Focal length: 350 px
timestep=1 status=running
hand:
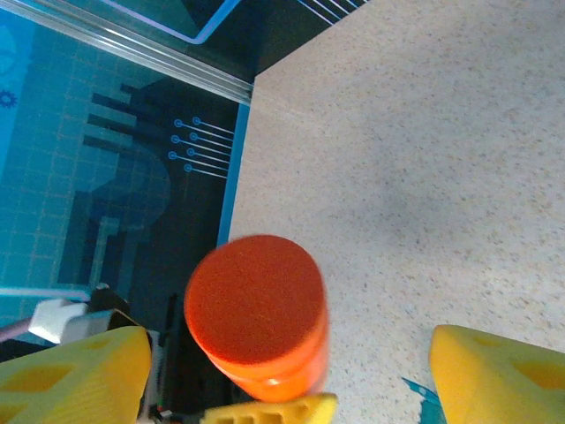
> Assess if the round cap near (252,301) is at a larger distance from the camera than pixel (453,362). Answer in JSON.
{"estimate": true}
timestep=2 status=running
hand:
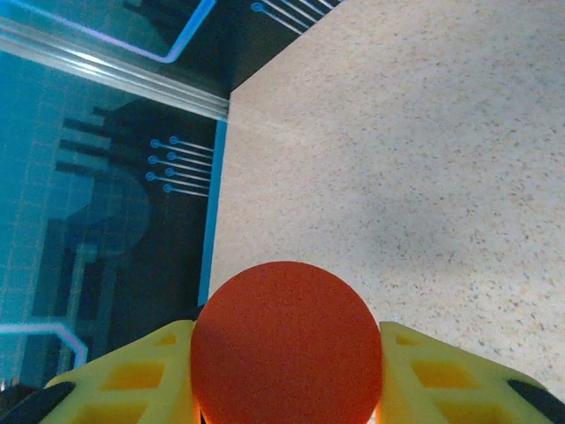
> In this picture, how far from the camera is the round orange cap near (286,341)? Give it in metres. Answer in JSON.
{"estimate_m": 0.083}
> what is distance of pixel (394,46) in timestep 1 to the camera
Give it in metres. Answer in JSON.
{"estimate_m": 0.444}
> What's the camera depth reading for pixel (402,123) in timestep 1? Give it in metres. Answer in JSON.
{"estimate_m": 0.410}
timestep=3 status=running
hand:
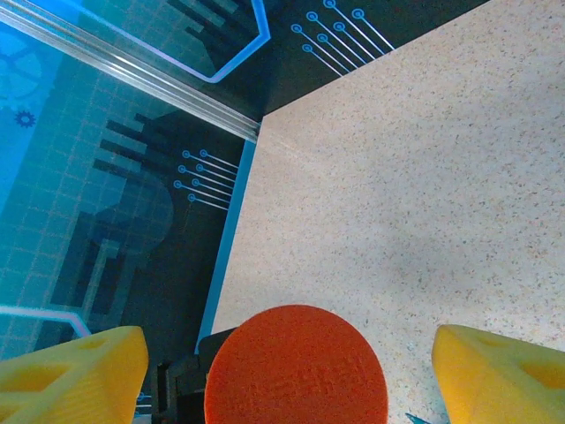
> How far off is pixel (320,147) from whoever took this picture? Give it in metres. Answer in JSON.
{"estimate_m": 0.604}
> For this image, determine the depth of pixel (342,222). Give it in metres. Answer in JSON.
{"estimate_m": 0.509}
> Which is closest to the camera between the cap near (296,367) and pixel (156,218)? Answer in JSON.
{"estimate": "cap near (296,367)"}
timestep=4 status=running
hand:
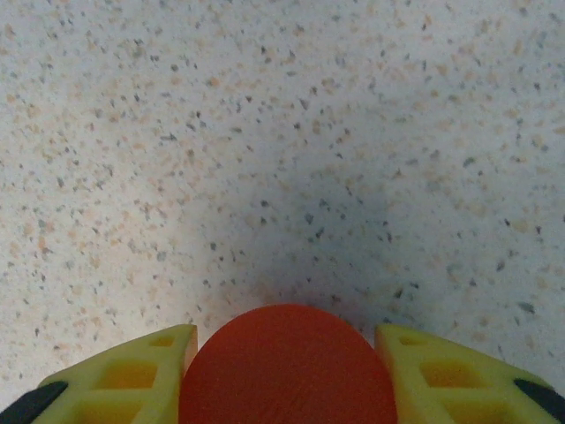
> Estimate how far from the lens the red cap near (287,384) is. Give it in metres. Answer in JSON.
{"estimate_m": 0.072}
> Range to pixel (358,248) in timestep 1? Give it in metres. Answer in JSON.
{"estimate_m": 0.432}
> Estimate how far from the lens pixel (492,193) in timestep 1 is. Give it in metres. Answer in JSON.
{"estimate_m": 0.311}
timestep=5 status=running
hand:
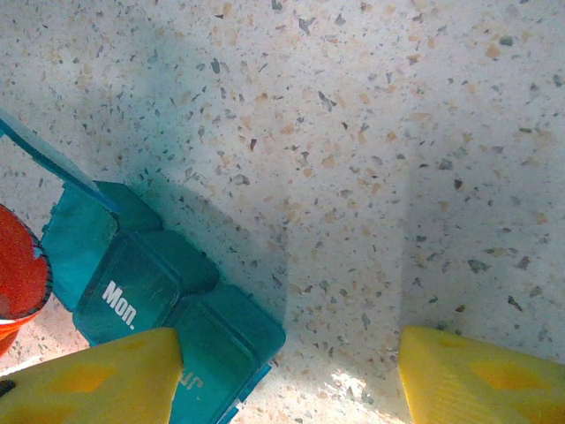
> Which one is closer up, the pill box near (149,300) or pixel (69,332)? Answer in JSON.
{"estimate": "pill box near (149,300)"}
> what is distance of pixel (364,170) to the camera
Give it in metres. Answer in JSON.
{"estimate_m": 0.096}
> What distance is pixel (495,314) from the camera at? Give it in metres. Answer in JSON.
{"estimate_m": 0.085}
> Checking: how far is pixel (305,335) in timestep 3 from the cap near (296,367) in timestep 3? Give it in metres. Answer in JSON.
{"estimate_m": 0.009}
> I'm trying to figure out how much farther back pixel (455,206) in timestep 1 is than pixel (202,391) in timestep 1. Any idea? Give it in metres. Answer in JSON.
{"estimate_m": 0.142}
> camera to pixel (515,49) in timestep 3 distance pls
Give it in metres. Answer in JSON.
{"estimate_m": 0.374}
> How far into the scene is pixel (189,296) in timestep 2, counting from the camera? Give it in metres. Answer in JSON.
{"estimate_m": 0.759}
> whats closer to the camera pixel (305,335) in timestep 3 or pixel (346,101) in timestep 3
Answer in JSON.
{"estimate": "pixel (305,335) in timestep 3"}
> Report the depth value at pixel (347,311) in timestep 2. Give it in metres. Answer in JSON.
{"estimate_m": 0.086}
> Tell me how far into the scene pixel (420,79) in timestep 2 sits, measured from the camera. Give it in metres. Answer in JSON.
{"estimate_m": 0.354}
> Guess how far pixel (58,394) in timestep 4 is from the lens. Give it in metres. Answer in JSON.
{"estimate_m": 0.059}
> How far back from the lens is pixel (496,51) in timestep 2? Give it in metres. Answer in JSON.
{"estimate_m": 0.293}
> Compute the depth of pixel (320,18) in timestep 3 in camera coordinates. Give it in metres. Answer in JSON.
{"estimate_m": 0.508}
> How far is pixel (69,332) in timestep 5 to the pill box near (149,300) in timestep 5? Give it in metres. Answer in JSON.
{"estimate_m": 0.074}
